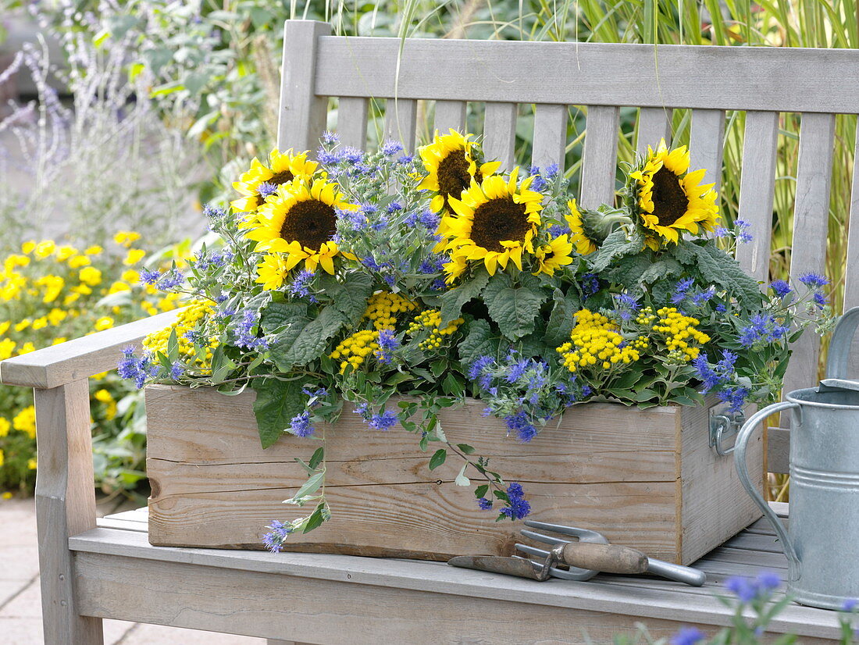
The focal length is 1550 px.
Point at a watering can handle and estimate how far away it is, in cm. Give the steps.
Position in the image: (754, 490)
Endpoints: (759, 411), (790, 578)
Size in the image = √((790 - 759)² + (578 - 411)²) = 170 px
Physical size ≈ 17.9 cm
Distance from the camera = focal length · physical size / size in the image = 1550 · 17.9 / 170 = 163.2 cm
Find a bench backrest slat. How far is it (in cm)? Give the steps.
Position in the image: (754, 194)
Endpoints: (756, 279), (761, 112)
Size in the image = √((761 - 756)² + (279 - 112)²) = 167 px
Physical size ≈ 22.0 cm
Distance from the camera = focal length · physical size / size in the image = 1550 · 22.0 / 167 = 204.2 cm
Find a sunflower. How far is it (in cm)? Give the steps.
Position in the image: (301, 224)
Endpoints: (256, 250), (343, 198)
Size in the image = √((343 - 256)² + (250 - 198)²) = 101 px
Physical size ≈ 11.3 cm
Distance from the camera = focal length · physical size / size in the image = 1550 · 11.3 / 101 = 173.4 cm
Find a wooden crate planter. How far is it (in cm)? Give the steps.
Position in the image: (425, 506)
Endpoints: (151, 475), (760, 472)
Size in the image = √((760 - 151)² + (475 - 472)²) = 609 px
Physical size ≈ 70.1 cm
Distance from the camera = focal length · physical size / size in the image = 1550 · 70.1 / 609 = 178.4 cm
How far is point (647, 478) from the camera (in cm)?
168.9
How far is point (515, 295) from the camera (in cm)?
171.5
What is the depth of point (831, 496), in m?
1.612
